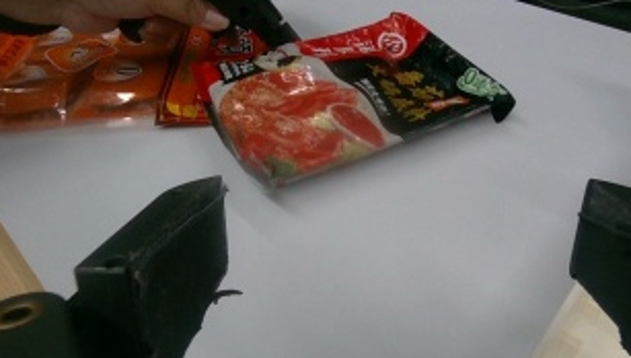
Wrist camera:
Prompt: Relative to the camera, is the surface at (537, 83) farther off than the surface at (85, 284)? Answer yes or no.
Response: Yes

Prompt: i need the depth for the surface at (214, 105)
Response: 334mm

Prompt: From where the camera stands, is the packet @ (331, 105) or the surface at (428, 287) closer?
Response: The surface at (428, 287)

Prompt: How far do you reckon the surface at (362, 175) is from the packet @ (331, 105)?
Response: 55mm

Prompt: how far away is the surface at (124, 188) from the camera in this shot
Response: 322mm

